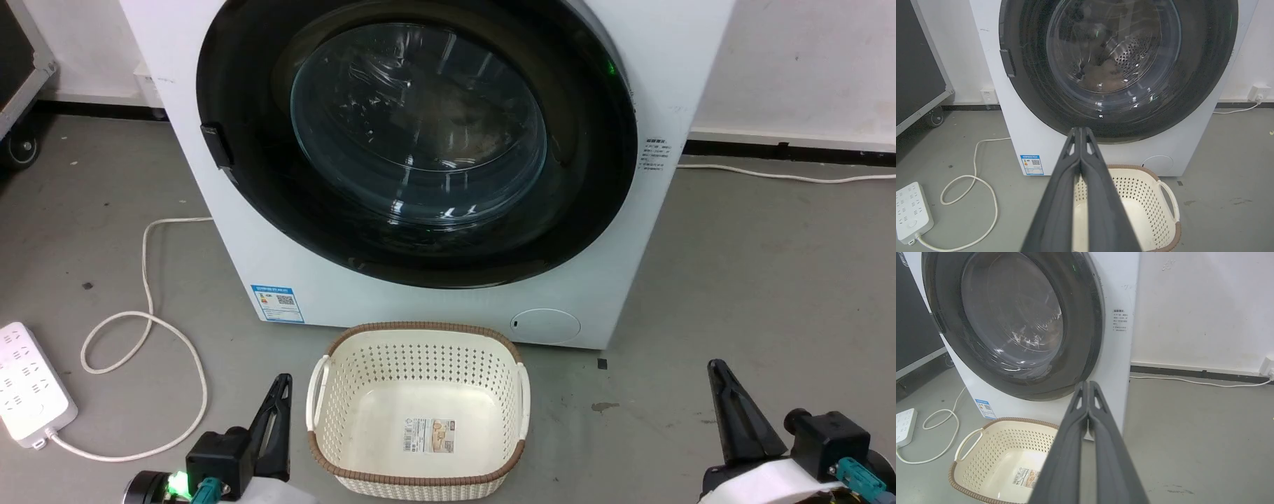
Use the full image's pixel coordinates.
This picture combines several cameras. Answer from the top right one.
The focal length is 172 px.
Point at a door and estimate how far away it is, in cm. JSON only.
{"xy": [1028, 91], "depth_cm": 43.4}
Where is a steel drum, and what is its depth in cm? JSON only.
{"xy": [1130, 56], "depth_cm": 44.2}
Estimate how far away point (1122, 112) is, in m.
0.463
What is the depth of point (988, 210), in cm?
59.5
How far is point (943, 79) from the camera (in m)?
1.016
